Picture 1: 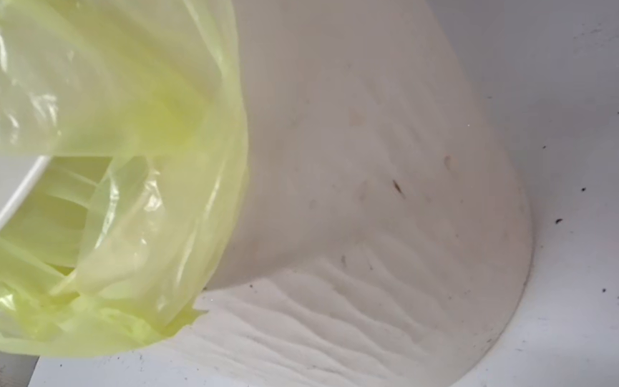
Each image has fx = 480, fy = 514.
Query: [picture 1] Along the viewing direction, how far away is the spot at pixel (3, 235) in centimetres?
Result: Measured from the camera, the spot at pixel (3, 235) is 12.4 cm away.
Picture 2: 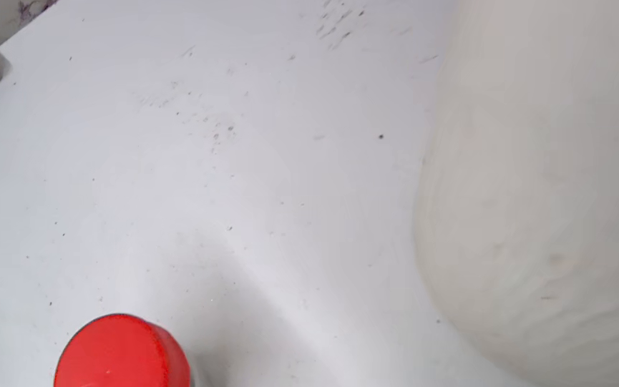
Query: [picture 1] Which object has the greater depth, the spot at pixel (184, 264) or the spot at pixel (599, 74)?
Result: Of the spot at pixel (184, 264) and the spot at pixel (599, 74), the one sitting further away is the spot at pixel (599, 74).
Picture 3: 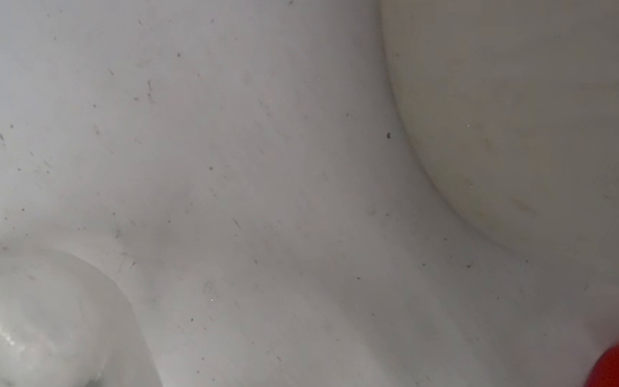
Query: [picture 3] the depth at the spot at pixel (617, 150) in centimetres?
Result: From where the picture was taken, the spot at pixel (617, 150) is about 13.5 cm away.
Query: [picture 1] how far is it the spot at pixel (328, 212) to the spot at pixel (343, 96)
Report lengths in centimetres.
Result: The distance separating the spot at pixel (328, 212) and the spot at pixel (343, 96) is roughly 3.9 cm.
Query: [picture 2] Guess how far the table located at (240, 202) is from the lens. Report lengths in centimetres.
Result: The camera depth at the table located at (240, 202) is 41.9 cm.
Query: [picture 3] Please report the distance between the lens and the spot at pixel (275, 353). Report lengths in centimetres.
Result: Along the camera's viewing axis, the spot at pixel (275, 353) is 18.9 cm out.
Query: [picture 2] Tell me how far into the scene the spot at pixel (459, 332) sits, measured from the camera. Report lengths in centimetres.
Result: Measured from the camera, the spot at pixel (459, 332) is 36.6 cm away.
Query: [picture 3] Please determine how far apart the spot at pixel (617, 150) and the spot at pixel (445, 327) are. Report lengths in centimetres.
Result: The distance from the spot at pixel (617, 150) to the spot at pixel (445, 327) is 11.1 cm.
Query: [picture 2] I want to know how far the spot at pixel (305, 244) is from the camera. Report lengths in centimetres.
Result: The camera is separated from the spot at pixel (305, 244) by 40.0 cm.
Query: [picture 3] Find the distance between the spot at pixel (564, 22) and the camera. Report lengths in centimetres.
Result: The estimated depth of the spot at pixel (564, 22) from the camera is 13.4 cm.
